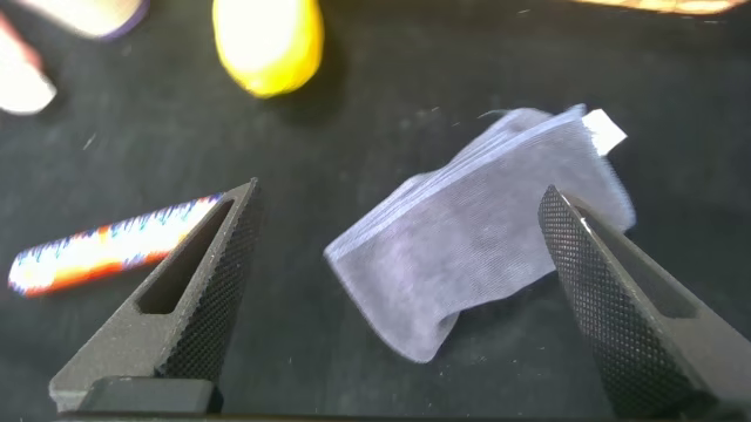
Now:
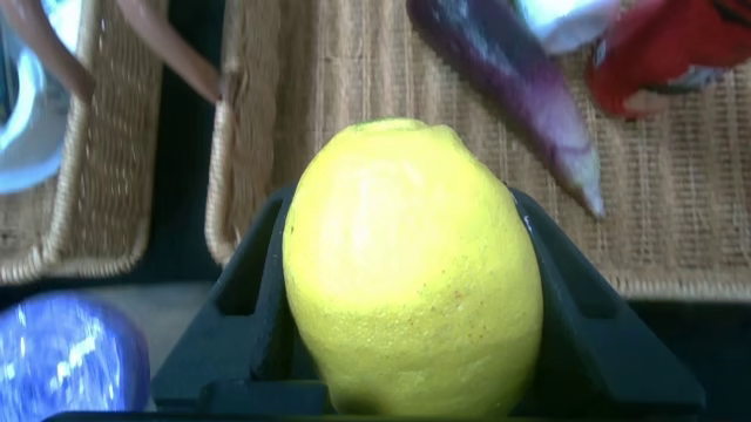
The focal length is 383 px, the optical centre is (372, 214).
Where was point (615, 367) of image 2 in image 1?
on the gripper
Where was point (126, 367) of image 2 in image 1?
out of view
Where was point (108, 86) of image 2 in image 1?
out of view
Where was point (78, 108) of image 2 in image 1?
out of view
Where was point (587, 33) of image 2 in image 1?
out of view
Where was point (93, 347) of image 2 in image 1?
out of view
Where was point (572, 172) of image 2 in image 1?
out of view
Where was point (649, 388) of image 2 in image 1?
on the gripper
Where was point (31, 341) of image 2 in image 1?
out of view
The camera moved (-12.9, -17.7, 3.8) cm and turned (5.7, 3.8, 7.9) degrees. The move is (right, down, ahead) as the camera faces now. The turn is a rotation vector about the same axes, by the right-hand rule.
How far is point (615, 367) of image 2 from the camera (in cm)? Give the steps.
In image 1: it moves with the camera, so can't triangulate
Estimated depth ≈ 7.5 cm
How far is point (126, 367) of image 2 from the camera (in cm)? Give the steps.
In image 1: out of view, so can't triangulate
Estimated depth ≈ 13.2 cm
